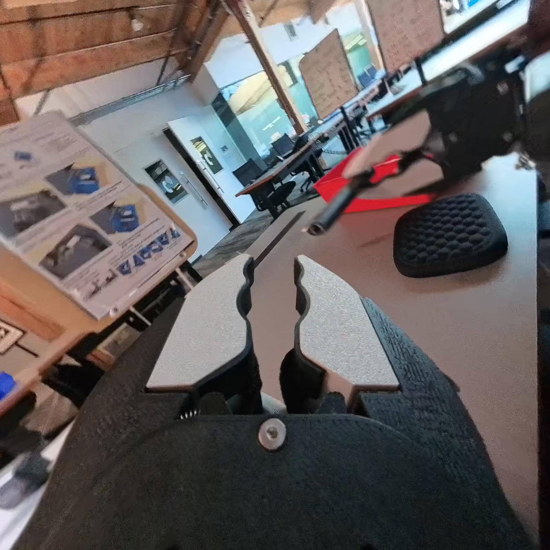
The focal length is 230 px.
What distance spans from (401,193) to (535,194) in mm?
218

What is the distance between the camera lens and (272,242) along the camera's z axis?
79.6 cm

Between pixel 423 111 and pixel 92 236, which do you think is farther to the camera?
pixel 92 236

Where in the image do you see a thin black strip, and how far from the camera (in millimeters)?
[276,241], 781 millimeters

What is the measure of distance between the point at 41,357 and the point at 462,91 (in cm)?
231.0

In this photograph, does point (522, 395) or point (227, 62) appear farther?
point (227, 62)

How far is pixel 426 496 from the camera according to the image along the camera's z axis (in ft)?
0.135

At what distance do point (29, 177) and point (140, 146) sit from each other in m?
4.892

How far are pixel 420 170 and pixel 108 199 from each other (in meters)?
0.636

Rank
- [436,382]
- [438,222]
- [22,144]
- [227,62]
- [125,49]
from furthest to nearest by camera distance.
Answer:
1. [227,62]
2. [125,49]
3. [22,144]
4. [438,222]
5. [436,382]

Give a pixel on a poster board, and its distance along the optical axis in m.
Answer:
(74,208), 0.519 m

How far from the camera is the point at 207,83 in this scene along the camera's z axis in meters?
4.848

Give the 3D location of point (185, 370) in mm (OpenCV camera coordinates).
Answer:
(-26, 28, 67)

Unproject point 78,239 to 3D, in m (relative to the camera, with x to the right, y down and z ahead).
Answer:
(-0.434, -0.078, 0.511)

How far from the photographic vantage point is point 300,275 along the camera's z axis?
0.356 ft

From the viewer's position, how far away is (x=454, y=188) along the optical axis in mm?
428

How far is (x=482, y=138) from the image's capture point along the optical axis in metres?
0.212

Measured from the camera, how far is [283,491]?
42mm

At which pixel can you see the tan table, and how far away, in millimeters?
(416, 327), 262 millimeters

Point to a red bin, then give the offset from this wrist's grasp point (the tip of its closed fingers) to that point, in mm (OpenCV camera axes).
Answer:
[367, 205], offset (223, -158, 413)

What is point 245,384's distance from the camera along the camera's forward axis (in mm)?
76
